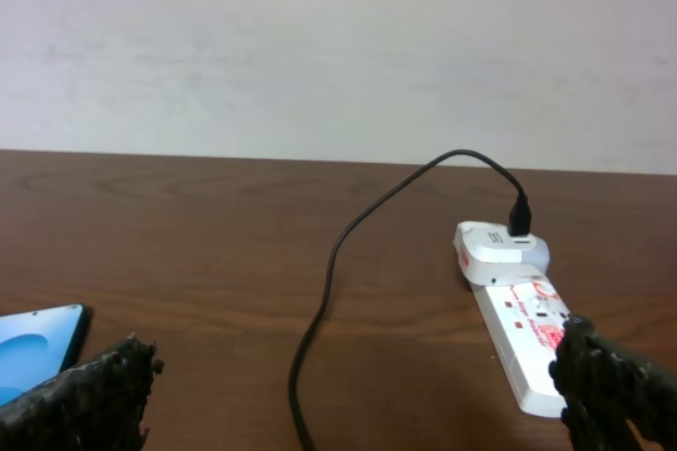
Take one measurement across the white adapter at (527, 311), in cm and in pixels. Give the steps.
Real size ≈ 6.1 cm
Edge pixels: (488, 329), (559, 298)
Apparent size = sqrt((559 - 488)^2 + (329 - 298)^2) = 77 px
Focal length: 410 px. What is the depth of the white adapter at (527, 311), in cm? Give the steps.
Depth = focal length * real size / apparent size = 410 * 6.1 / 77 = 32.5 cm
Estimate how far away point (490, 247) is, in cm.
32.5
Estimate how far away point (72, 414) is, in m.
0.07
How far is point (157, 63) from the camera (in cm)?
55.7
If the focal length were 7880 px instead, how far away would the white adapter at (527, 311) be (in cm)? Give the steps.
Depth = focal length * real size / apparent size = 7880 * 6.1 / 77 = 624.3 cm
